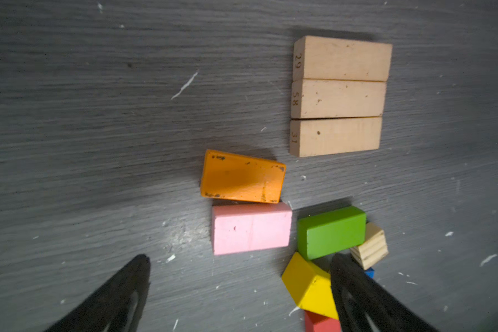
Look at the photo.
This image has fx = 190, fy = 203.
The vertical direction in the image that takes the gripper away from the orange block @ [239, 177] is down.
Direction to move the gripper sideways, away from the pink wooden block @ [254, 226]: left.
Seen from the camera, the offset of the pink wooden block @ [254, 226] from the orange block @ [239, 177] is 11mm to the right, 34mm down and 10mm forward.
